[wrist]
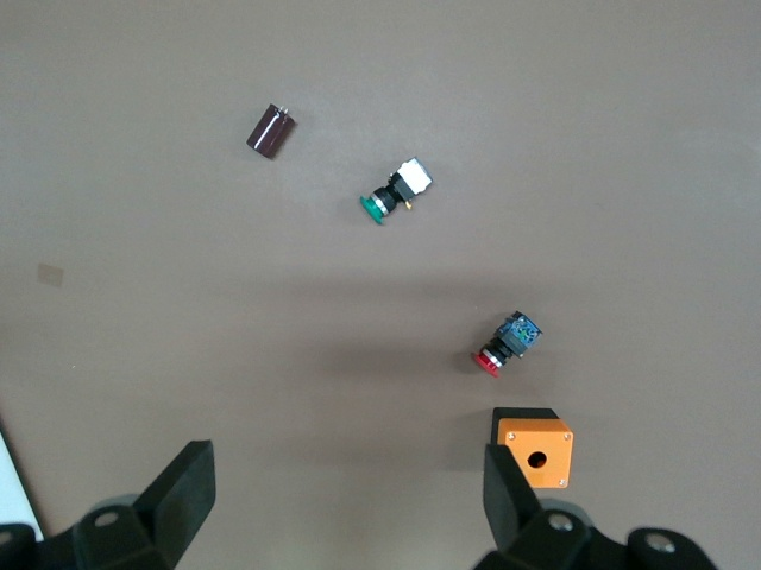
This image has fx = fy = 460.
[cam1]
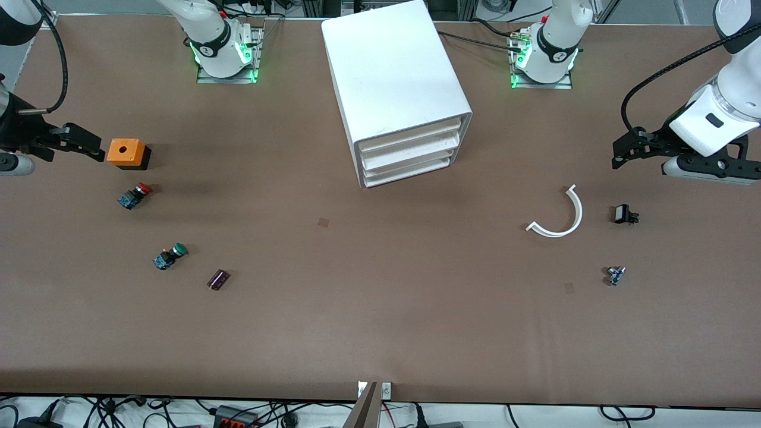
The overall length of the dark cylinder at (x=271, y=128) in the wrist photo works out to five centimetres.
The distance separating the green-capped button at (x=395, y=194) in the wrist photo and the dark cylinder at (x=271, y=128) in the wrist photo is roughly fifteen centimetres.
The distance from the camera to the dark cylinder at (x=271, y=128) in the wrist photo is forty-nine centimetres.
